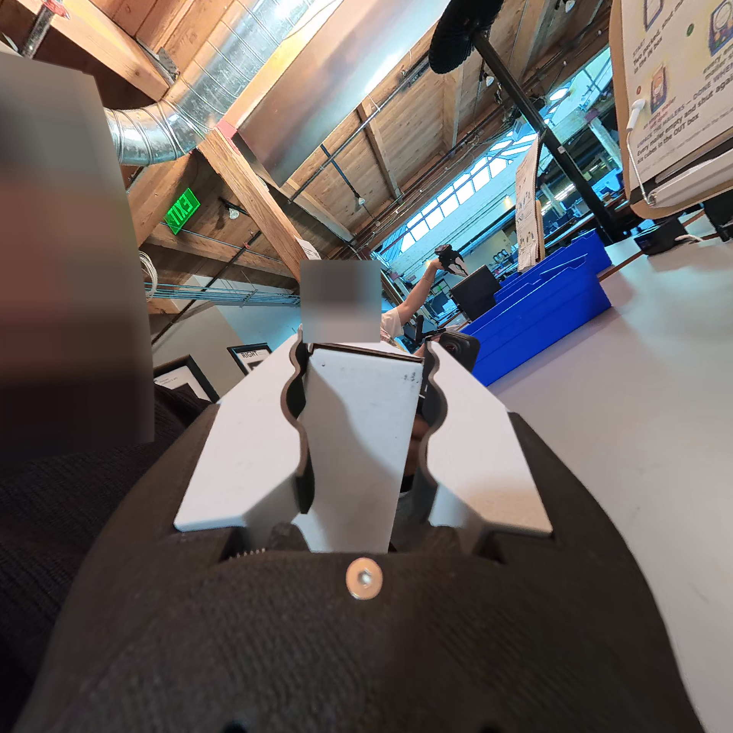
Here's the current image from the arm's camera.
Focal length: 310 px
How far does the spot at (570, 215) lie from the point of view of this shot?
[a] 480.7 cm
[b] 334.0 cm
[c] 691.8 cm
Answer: a
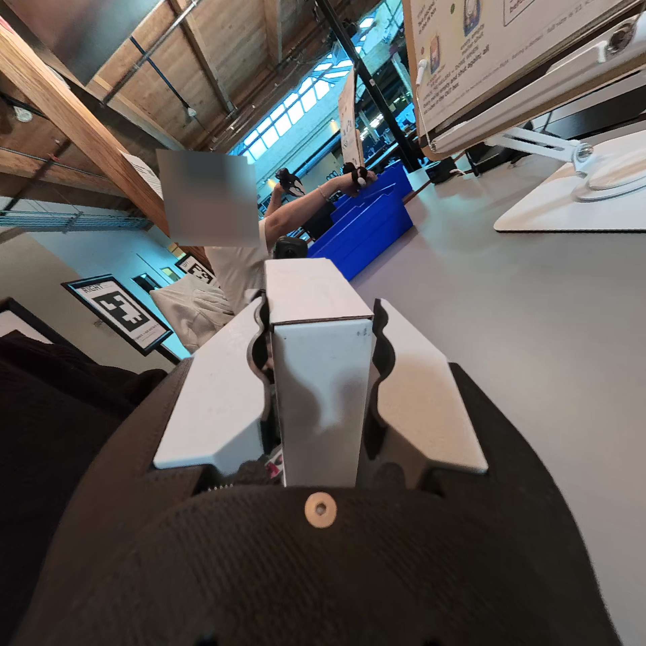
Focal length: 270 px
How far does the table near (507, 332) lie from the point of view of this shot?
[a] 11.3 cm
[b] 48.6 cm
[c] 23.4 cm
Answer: c
